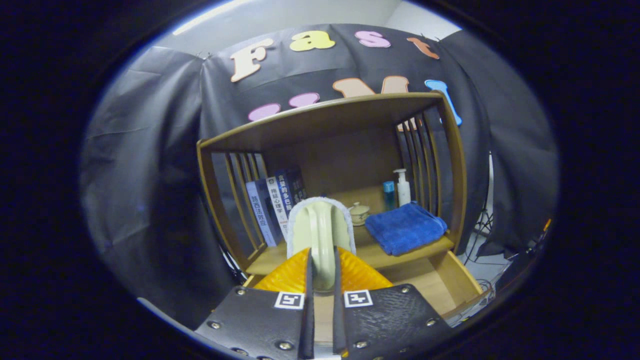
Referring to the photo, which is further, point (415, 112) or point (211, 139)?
point (415, 112)

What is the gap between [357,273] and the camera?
90mm

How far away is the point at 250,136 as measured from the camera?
1.108ft

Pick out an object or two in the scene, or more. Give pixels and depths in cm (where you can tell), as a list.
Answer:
- pale cream brush (320,225): 14.5 cm
- drawer (458,280)
- small lidded ceramic cup (359,212): 52.4 cm
- top shelf (320,117): 32.1 cm
- white pump bottle (403,187): 52.1 cm
- folded blue towel (405,227): 35.5 cm

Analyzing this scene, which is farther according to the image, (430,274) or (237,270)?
(237,270)

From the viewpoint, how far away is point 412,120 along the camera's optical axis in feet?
1.405

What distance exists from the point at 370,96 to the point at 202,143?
36.8cm

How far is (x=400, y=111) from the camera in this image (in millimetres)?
332

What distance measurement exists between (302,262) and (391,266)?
288 mm

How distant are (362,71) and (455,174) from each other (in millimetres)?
636

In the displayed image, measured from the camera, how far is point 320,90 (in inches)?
22.50

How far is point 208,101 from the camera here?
22.46 inches

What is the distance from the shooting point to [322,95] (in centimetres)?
57.7

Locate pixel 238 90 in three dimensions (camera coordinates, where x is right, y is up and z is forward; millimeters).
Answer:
(-408, 531, 577)

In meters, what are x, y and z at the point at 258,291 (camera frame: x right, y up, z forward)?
(-0.033, -0.061, 0.062)

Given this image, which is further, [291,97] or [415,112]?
[291,97]

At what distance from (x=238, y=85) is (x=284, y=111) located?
0.622 m

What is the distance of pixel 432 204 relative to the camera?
39.7 cm
